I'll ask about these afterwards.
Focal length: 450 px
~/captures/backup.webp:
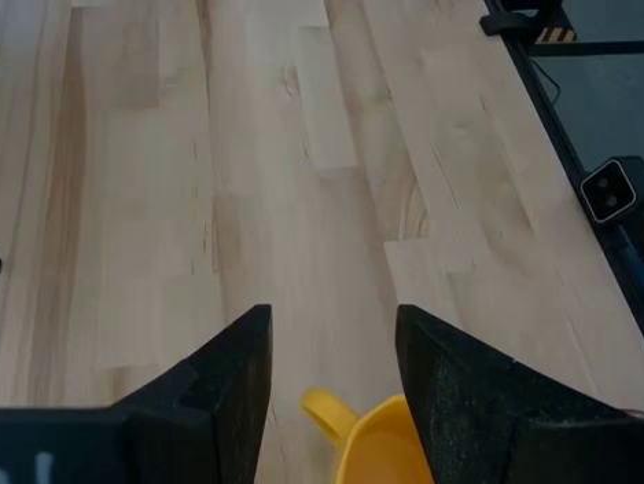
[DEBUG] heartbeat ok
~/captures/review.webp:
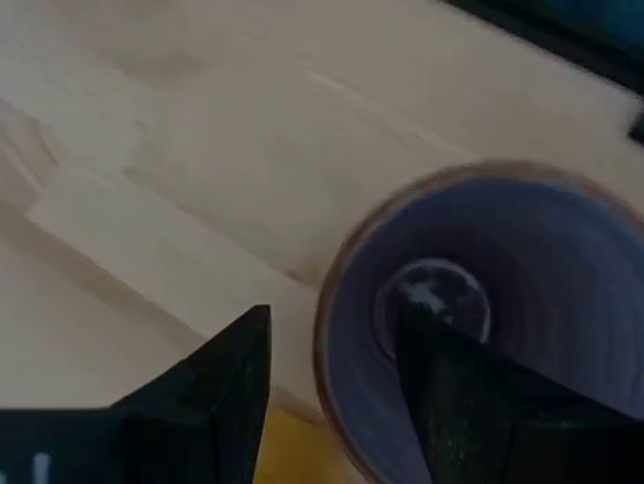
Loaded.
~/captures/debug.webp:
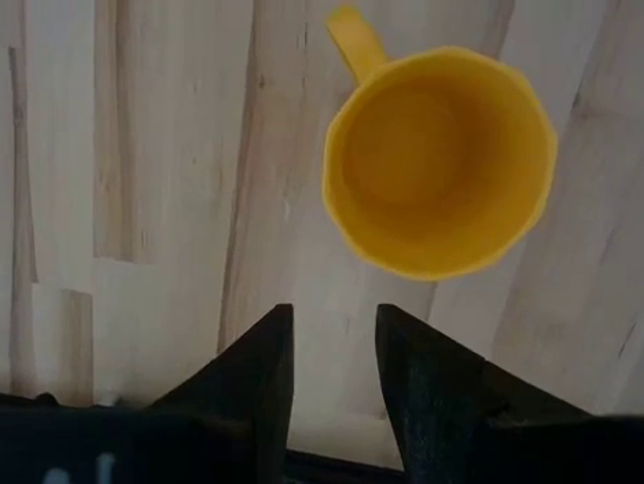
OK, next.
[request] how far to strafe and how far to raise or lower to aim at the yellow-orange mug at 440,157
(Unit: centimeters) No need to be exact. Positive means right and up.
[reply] [7, 2]
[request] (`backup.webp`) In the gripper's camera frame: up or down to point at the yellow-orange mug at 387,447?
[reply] down
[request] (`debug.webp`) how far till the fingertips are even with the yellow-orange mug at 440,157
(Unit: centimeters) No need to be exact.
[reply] 16
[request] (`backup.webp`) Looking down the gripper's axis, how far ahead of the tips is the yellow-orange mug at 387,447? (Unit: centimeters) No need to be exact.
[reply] 14
